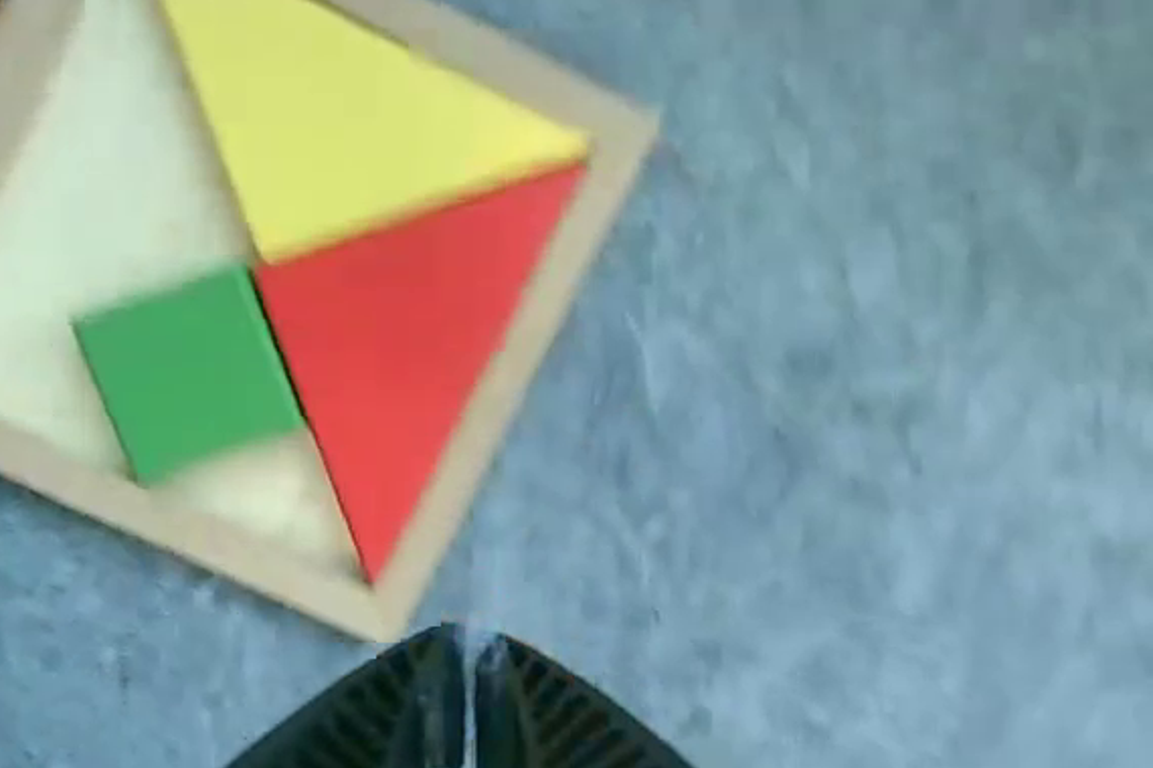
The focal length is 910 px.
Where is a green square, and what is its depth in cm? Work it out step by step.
Pixel: (185, 360)
Endpoints: (104, 404), (272, 342)
Apparent size = √((272 − 104)² + (404 − 342)²) = 179 px
True size ≈ 3.4 cm
Distance from the camera = focal length × true size / apparent size = 910 × 3.4 / 179 = 17.3 cm
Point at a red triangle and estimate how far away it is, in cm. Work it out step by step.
Pixel: (391, 318)
Endpoints: (264, 265), (477, 373)
Apparent size = √((477 − 264)² + (373 − 265)²) = 239 px
True size ≈ 4.5 cm
Distance from the camera = focal length × true size / apparent size = 910 × 4.5 / 239 = 17.1 cm
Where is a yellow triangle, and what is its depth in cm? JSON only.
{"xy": [346, 132], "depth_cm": 17.3}
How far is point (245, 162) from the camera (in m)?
0.173
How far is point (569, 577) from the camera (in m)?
0.193
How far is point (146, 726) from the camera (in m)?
0.195
